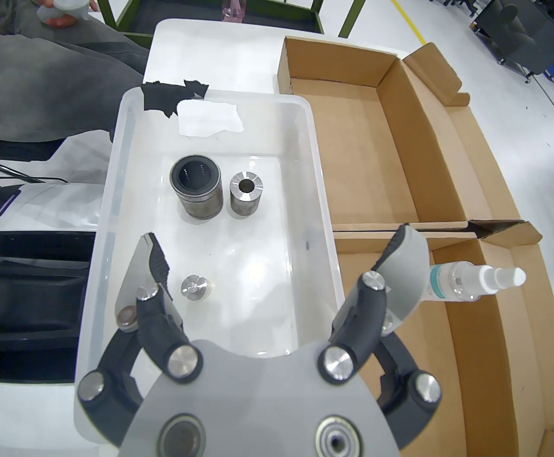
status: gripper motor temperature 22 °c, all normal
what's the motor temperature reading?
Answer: 22 °c
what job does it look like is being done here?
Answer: probably picking up metal parts
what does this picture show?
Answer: a robot gripper is held over a white plastic bin with a few metal parts in it, next to some open cardboard boxes.
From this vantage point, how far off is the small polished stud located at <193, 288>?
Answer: About 22.8 cm.
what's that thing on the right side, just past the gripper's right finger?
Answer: it's a clear bottle with a white cap.
